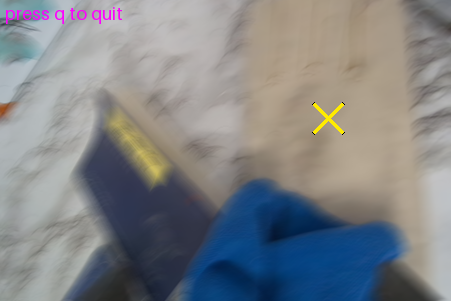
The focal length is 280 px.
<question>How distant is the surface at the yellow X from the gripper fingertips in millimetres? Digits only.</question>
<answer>154</answer>
